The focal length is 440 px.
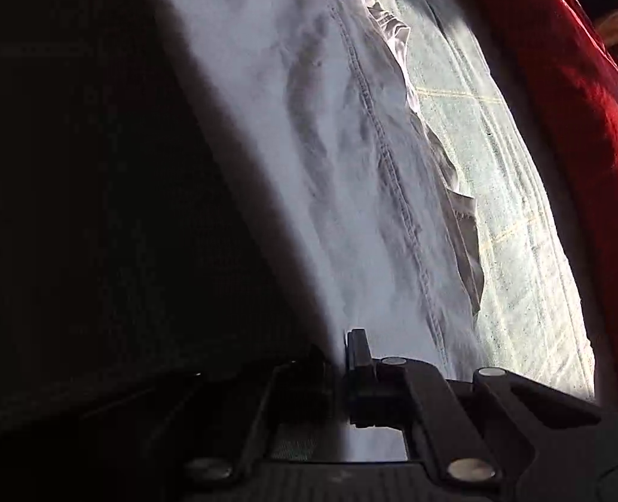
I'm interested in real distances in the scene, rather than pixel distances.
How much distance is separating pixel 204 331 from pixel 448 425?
0.15 meters

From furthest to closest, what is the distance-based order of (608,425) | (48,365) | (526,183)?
1. (526,183)
2. (48,365)
3. (608,425)

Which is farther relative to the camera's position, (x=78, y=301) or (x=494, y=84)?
(x=494, y=84)

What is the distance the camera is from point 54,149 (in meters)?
0.17

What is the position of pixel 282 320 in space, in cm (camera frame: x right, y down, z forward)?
(-1.4, 3.6, 22.8)

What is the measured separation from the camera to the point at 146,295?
191 mm

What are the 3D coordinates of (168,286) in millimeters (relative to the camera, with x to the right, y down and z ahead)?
(-65, 17, 199)

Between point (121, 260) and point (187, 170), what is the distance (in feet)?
0.20

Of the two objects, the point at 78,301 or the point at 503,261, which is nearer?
the point at 78,301

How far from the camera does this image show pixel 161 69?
0.725 feet

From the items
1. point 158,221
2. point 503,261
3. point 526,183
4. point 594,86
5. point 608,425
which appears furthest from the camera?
point 594,86

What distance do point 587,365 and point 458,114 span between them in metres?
0.40

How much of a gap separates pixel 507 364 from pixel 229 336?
28.5 cm

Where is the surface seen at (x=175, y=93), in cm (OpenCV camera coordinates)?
(-7.4, -8.5, 22.4)

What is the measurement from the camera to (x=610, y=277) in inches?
23.38

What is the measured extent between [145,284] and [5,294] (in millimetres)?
65

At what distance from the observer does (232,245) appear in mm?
226

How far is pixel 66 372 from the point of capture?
0.523 ft

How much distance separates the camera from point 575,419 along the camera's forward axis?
6.9cm

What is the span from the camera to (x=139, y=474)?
57 mm

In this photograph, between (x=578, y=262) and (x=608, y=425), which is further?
(x=578, y=262)

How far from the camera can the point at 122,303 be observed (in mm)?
182
